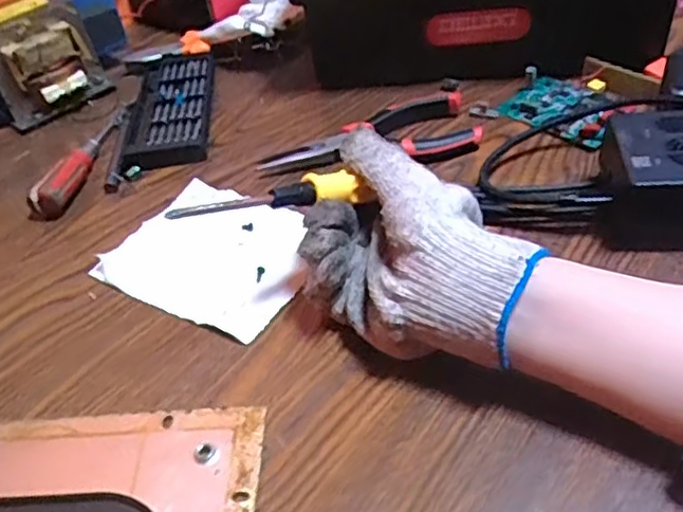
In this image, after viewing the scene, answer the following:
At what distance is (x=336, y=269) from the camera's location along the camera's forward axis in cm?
34.8

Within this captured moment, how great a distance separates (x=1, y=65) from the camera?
555mm

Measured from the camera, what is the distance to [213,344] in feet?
1.247

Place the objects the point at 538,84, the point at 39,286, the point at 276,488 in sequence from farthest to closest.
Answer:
the point at 538,84 → the point at 39,286 → the point at 276,488

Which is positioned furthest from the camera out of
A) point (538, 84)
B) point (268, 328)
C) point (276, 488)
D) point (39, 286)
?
point (538, 84)

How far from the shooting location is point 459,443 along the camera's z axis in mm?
319

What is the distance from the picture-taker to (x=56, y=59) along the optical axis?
22.22 inches

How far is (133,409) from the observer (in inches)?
13.89

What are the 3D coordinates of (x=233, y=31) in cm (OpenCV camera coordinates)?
(-9.4, -19.5, 59.4)

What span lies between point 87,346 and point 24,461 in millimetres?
76

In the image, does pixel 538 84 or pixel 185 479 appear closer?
pixel 185 479

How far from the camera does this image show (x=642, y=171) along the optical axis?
14.75 inches

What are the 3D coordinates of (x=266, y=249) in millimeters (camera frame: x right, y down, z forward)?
(-47, -4, 427)

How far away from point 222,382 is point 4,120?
1.201ft

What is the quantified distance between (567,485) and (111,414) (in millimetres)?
224

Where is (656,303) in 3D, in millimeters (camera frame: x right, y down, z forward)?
(137, 21, 298)

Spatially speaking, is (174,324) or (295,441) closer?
(295,441)

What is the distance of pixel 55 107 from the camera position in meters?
0.584

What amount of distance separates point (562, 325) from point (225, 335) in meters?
0.183

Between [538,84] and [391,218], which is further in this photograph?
[538,84]

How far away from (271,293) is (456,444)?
5.64 inches

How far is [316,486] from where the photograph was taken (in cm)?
31.2

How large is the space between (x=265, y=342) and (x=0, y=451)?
14.1cm
